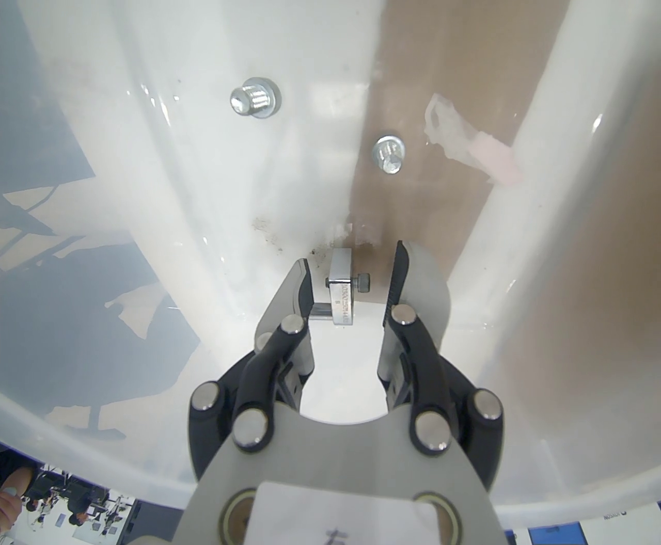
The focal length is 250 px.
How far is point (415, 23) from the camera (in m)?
0.075
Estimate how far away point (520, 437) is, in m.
0.123
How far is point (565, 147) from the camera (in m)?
0.095
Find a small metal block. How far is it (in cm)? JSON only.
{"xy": [342, 295], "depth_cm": 11.6}
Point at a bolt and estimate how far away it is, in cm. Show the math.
Pixel: (255, 99)
Endpoints: (231, 93), (281, 101)
Span in pixels = sqrt((281 - 231)^2 + (101 - 93)^2) = 51 px
Real span ≈ 1.8 cm
Depth = focal length * real span / span in pixels = 250 * 1.8 / 51 = 8.8 cm
